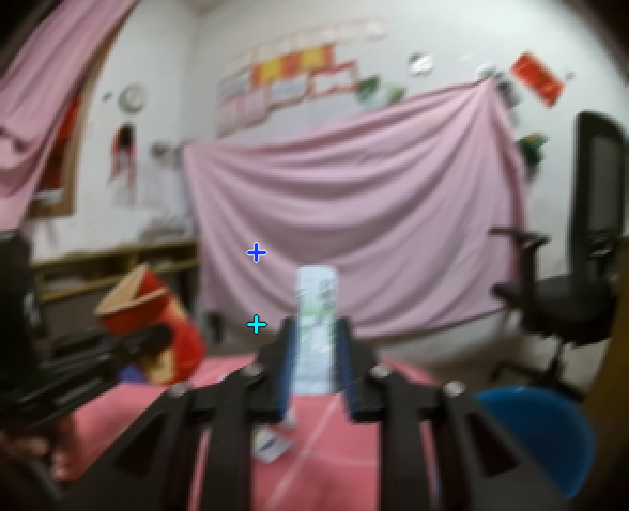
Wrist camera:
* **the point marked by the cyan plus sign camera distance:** 1241 millimeters
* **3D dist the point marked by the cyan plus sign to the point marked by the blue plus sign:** 384 millimeters
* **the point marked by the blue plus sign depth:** 1211 millimeters
